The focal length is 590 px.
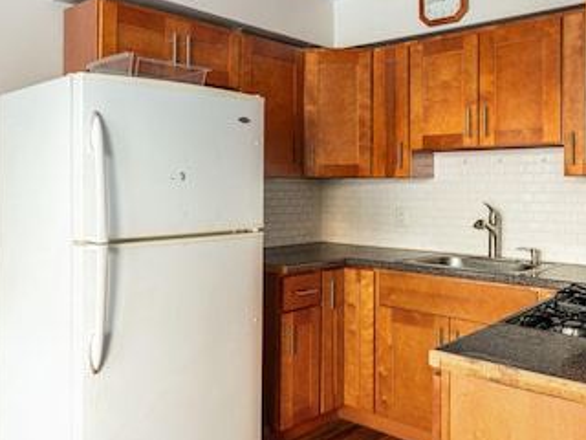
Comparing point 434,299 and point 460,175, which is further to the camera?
point 460,175

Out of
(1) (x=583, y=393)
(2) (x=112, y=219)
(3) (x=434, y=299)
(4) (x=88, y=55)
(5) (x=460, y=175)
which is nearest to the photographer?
(1) (x=583, y=393)

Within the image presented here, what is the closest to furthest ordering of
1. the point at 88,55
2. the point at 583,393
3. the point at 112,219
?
the point at 583,393, the point at 112,219, the point at 88,55

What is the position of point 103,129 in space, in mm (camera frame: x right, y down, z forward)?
(-628, -300, 1888)

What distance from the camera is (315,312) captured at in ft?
10.3

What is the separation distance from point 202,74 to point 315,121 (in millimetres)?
1062

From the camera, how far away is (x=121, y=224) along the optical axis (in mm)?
1967

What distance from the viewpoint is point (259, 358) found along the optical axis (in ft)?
8.33

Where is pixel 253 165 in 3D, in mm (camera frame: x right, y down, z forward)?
(-168, -225, 2424)

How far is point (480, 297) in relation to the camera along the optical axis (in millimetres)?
2825

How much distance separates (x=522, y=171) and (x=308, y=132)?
1160 millimetres

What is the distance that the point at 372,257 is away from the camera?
3.31 m

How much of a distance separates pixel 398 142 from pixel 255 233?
4.21 feet

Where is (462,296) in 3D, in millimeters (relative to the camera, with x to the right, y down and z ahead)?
(759, 337, 2867)

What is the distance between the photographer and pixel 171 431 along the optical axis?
2193mm

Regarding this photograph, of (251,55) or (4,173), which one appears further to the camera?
(251,55)

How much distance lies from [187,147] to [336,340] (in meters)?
1.54

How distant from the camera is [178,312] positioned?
2165 millimetres

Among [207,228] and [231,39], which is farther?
[231,39]

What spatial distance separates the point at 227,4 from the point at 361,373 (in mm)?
2026

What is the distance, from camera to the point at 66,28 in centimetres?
258

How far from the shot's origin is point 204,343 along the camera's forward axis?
2274mm

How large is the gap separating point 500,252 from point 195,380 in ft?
6.24
